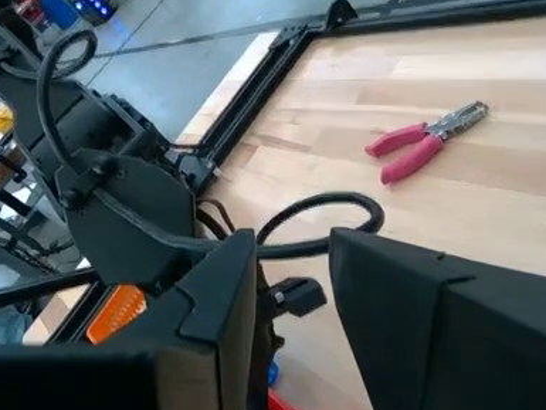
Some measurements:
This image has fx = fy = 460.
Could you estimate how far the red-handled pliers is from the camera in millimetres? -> About 501 mm.
